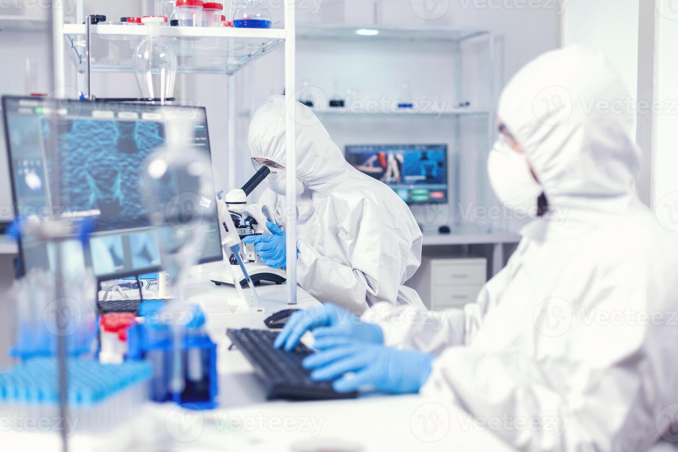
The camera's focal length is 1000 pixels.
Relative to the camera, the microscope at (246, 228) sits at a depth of 2.79m.
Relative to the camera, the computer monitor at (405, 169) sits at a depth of 4.48m.
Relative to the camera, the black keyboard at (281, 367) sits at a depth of 1.69m.
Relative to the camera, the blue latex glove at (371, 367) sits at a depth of 1.67m.
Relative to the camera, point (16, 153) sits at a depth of 1.69m.
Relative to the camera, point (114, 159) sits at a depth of 1.84m.
